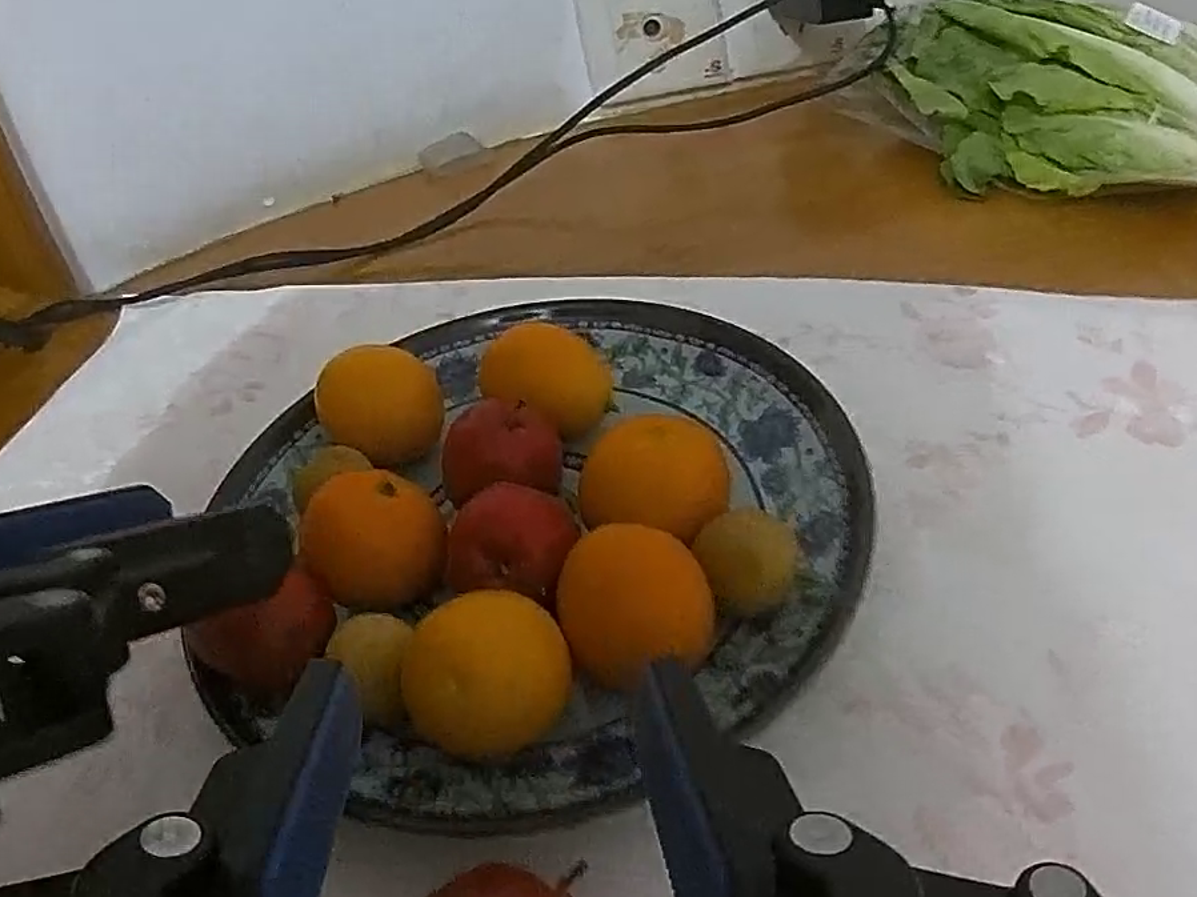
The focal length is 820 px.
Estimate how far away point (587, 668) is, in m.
0.164
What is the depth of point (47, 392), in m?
0.367
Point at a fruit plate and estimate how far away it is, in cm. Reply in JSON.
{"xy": [792, 443], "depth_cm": 20.4}
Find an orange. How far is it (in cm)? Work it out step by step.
Pixel: (488, 677)
Endpoints: (401, 675), (571, 675)
Span in pixels = 571 - 401 = 170 px
True span ≈ 3.2 cm
Distance = focal length × true span / span in pixels = 820 × 3.2 / 170 = 15.4 cm
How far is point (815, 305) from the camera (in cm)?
26.7
